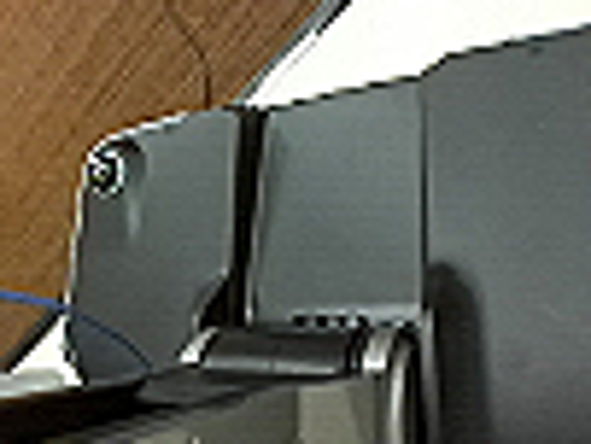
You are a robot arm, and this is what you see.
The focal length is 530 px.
> For this image, determine the depth of the spot at (307, 324).
A) 279 millimeters
B) 489 millimeters
C) 159 millimeters
B) 489 millimeters
> Which of the spot at (166, 365) or the spot at (14, 84) is the shorter distance from the camera?
A) the spot at (14, 84)
B) the spot at (166, 365)
B) the spot at (166, 365)
> The spot at (494, 90) or the spot at (178, 306), farther from camera?
A) the spot at (494, 90)
B) the spot at (178, 306)
B) the spot at (178, 306)
> Has the spot at (418, 335) got more than 170 millimeters of space between it and the camera?
A) Yes
B) No
A) Yes
> What depth does the camera see the spot at (289, 400) at?
A) 130 millimeters
B) 266 millimeters
B) 266 millimeters
> If you measured straight from the spot at (178, 306) to the spot at (289, 400) with a ruler, what would you get?
A) 167 millimeters
B) 545 millimeters
C) 301 millimeters
D) 985 millimeters
C) 301 millimeters
